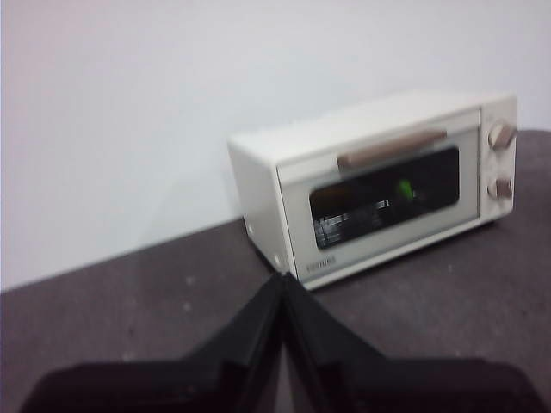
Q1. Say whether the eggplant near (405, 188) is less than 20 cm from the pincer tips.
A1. No

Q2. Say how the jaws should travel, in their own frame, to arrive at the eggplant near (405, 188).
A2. Right 162 mm; down 88 mm; forward 390 mm

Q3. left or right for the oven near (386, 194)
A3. Right

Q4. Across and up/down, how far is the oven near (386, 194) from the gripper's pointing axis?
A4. Right 136 mm; down 92 mm

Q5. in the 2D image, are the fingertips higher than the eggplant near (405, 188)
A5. No

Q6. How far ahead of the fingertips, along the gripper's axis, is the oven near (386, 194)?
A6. 380 mm

